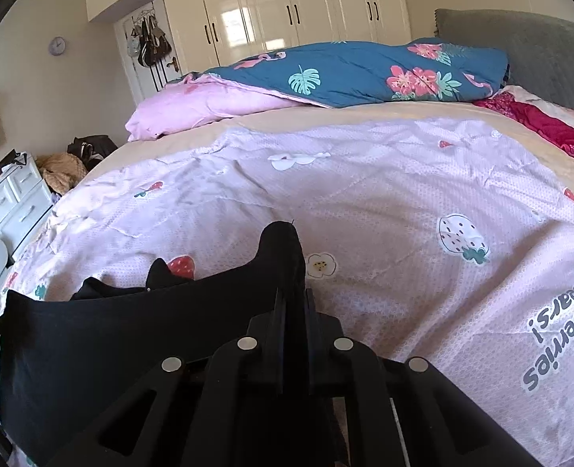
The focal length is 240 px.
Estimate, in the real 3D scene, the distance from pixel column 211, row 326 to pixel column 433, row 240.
Measured in 3D, the distance from pixel column 211, row 326 to pixel column 433, row 240 is 20.6 cm.
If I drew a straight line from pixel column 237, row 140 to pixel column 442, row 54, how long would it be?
The distance of pixel column 237, row 140 from pixel column 442, row 54 is about 86.8 cm.
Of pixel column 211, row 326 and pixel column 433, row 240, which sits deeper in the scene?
Between pixel column 211, row 326 and pixel column 433, row 240, the object deeper in the scene is pixel column 433, row 240.
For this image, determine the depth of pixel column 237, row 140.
From the viewpoint of this photo, pixel column 237, row 140 is 48.5 cm away.
